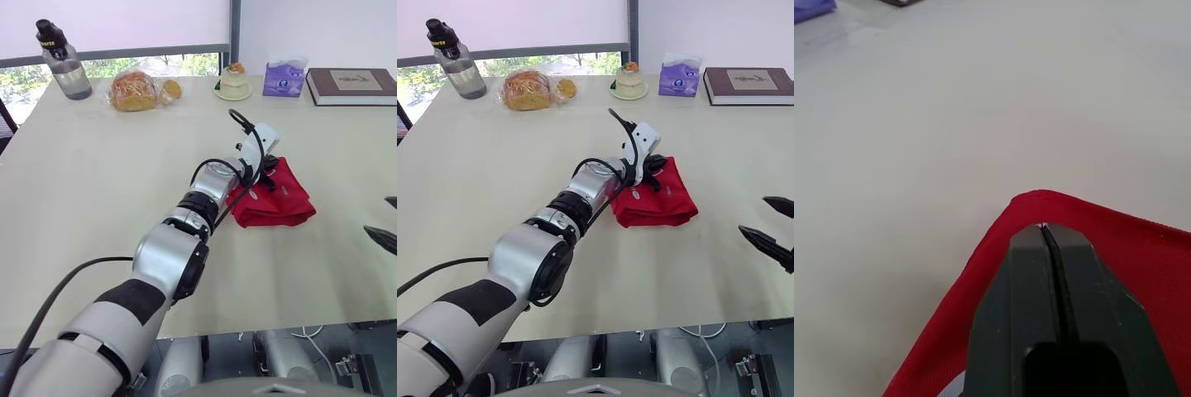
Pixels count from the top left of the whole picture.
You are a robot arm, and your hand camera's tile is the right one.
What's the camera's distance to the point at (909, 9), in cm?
around 32.5 cm

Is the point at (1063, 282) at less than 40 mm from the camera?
no

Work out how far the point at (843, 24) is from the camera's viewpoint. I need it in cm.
around 30.9 cm

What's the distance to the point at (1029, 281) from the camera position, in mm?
around 65 mm

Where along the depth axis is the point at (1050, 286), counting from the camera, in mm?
around 64 mm

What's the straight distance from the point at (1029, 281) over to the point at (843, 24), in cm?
around 32.5 cm

